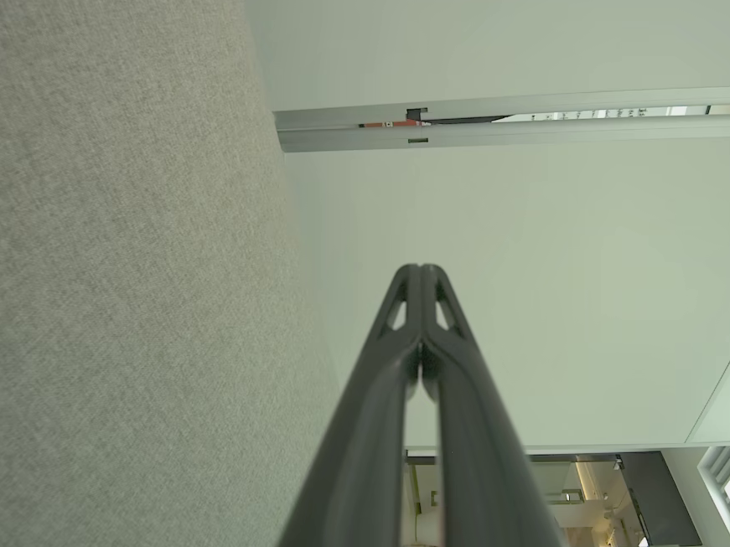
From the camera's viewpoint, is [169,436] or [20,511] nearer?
[20,511]

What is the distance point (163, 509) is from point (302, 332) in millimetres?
218

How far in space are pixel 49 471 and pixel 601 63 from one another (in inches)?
29.75

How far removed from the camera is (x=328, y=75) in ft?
2.152

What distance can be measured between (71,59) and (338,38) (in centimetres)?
53.7

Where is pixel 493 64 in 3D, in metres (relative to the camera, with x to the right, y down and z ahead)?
(0.201, -0.329, 0.607)

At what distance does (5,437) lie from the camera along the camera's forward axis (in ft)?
0.486

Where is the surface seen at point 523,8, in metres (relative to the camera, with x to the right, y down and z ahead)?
(0.232, -0.390, 0.555)

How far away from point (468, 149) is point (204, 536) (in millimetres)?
641

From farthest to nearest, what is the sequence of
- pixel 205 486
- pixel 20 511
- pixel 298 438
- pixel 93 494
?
pixel 298 438 → pixel 205 486 → pixel 93 494 → pixel 20 511

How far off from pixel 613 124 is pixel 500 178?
20.5cm

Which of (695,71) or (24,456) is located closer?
(24,456)

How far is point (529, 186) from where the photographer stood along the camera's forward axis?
71.7cm

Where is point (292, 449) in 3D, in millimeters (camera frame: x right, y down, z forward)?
(-65, 160, 388)

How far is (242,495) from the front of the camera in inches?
11.72

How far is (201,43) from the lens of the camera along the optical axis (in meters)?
0.253

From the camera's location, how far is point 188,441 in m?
0.242

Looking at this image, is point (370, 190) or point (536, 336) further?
point (536, 336)

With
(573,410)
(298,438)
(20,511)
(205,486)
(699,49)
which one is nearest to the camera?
(20,511)

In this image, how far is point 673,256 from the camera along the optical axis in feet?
2.500

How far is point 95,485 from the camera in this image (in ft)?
0.601

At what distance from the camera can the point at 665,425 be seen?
1.040m

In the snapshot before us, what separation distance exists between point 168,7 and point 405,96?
0.491m
